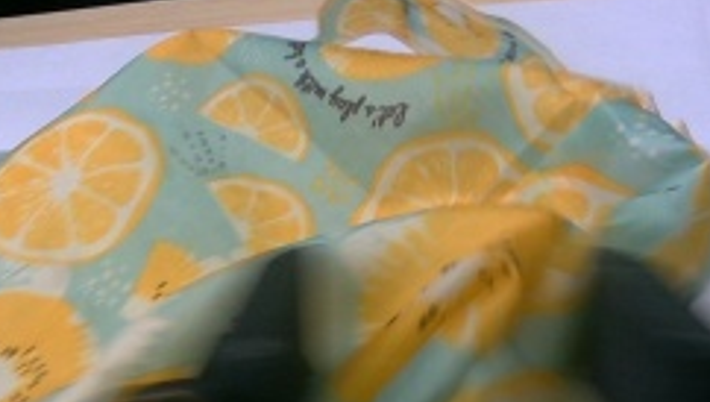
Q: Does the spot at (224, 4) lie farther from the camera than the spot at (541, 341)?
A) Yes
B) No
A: A) Yes
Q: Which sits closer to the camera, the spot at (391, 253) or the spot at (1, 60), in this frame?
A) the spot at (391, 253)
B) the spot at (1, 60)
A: A) the spot at (391, 253)
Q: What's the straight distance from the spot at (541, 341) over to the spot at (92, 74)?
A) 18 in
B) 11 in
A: A) 18 in
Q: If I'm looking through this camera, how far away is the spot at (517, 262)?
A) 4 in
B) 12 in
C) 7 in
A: A) 4 in
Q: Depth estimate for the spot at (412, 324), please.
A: 4 in
